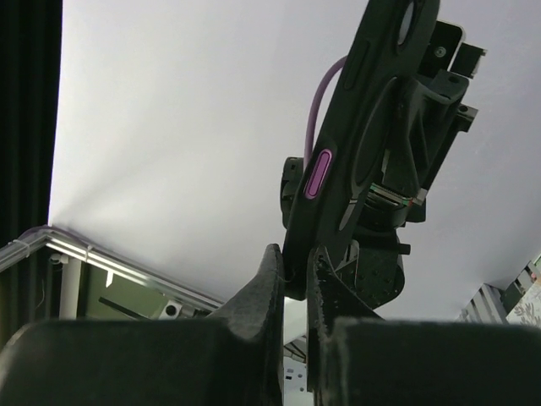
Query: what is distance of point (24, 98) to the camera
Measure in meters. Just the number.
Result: 2.083
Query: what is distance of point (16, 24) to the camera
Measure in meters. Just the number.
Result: 1.861
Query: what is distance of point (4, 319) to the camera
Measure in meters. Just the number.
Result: 2.680
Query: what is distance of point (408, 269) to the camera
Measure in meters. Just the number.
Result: 0.703
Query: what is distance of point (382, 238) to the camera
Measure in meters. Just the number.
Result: 0.322
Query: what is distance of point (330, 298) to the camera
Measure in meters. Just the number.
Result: 0.088
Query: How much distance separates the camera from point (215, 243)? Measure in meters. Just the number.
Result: 0.794
